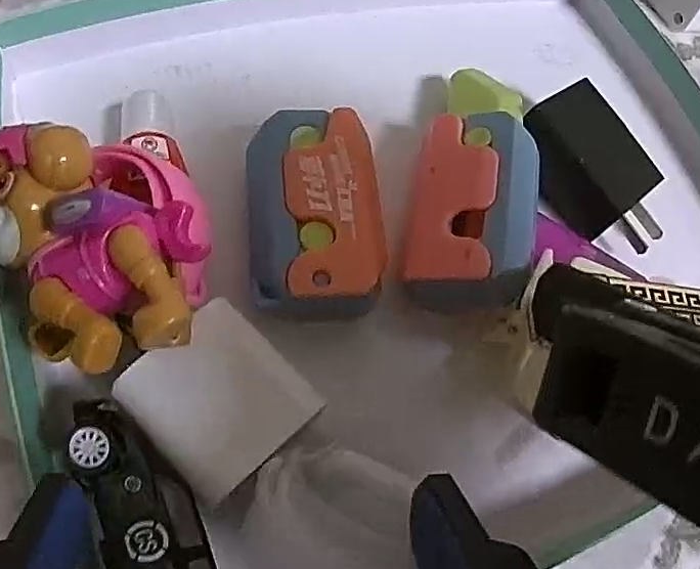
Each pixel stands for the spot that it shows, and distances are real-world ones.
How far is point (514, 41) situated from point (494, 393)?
171 millimetres

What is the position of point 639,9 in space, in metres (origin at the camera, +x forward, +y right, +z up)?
(0.270, 0.149, 0.136)

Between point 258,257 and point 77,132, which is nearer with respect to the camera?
point 77,132

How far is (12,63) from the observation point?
20.9 centimetres

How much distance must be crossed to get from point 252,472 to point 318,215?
0.08m

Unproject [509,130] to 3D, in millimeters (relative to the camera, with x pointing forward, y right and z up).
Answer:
(206, 55, 52)

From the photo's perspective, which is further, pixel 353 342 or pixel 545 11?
pixel 545 11

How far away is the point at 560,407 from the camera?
0.09m

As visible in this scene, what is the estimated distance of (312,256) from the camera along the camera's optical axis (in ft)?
0.60

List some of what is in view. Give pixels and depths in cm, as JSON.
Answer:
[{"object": "orange-and-blue folding toy", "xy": [317, 225], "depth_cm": 18.9}, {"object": "pink toy pup", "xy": [82, 225], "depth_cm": 13.1}, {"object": "white block", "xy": [220, 404], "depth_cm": 15.3}, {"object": "black toy car", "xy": [143, 532], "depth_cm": 13.4}]

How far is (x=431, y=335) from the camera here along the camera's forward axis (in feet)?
0.67

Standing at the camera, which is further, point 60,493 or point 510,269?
point 510,269

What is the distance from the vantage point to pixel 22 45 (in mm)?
205

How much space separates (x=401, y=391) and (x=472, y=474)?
1.35 inches

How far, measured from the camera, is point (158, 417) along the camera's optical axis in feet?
0.49

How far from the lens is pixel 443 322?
0.21 meters

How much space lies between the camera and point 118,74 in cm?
22.5

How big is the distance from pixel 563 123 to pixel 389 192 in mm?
71
